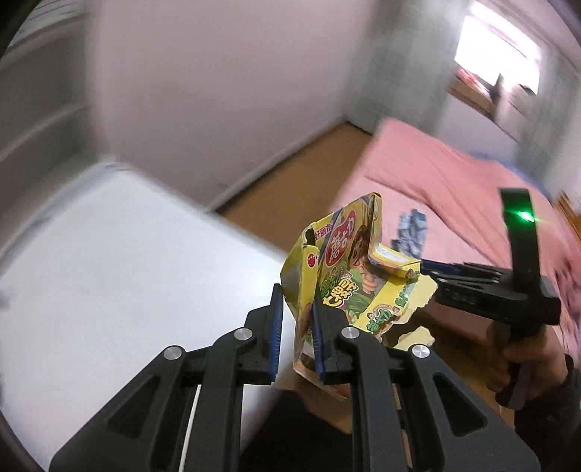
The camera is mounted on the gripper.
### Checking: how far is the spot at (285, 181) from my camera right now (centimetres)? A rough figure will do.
150cm

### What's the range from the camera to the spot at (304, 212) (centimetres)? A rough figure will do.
131cm

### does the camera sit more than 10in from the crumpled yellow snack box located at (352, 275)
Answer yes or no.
no

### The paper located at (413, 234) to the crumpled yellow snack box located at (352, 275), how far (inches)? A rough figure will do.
6in

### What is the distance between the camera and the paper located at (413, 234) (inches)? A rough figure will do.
11in

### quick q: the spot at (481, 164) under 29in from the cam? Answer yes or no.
no

